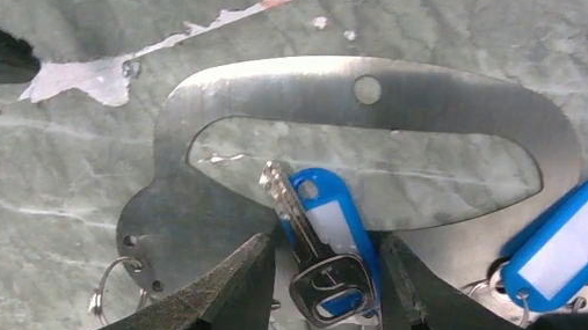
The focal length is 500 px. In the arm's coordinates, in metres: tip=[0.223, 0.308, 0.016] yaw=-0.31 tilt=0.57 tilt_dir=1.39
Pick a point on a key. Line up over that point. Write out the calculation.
Key: pixel (331, 287)
Going straight down, the gripper lands at: (327, 243)
Gap right in the picture ≈ 0.000 m
Gap up in the picture ≈ -0.015 m
Picture right, in the arm's axes = (cos(yaw), sin(yaw)) = (cos(-0.31), sin(-0.31)) = (0.952, -0.305)
Picture up, in the arm's axes = (-sin(yaw), cos(yaw)) = (0.305, 0.952)
Move = gap right × picture right + gap up × picture up = 0.000 × (0.952, -0.305) + (-0.015) × (0.305, 0.952) = (-0.005, -0.014) m
Goal = tip + move = (0.223, 0.308) + (-0.005, -0.014) = (0.218, 0.294) m
Length of the move = √((-0.005)² + (-0.014)²) = 0.015 m
Lined up before moving (within 0.02 m)? 0.015 < 0.02, so yes
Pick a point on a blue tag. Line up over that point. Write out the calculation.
Blue tag: pixel (587, 229)
Going straight down, the gripper lands at: (327, 243)
Gap right in the picture ≈ 0.075 m
Gap up in the picture ≈ 0.006 m
Picture right, in the arm's axes = (cos(yaw), sin(yaw)) = (cos(-0.31), sin(-0.31)) = (0.952, -0.305)
Picture up, in the arm's axes = (-sin(yaw), cos(yaw)) = (0.305, 0.952)
Move = gap right × picture right + gap up × picture up = 0.075 × (0.952, -0.305) + 0.006 × (0.305, 0.952) = (0.073, -0.017) m
Goal = tip + move = (0.223, 0.308) + (0.073, -0.017) = (0.296, 0.291) m
Length of the move = √(0.073² + (-0.017)²) = 0.075 m
Lined up before moving (within 0.02 m)? 0.075 ≥ 0.02, so no
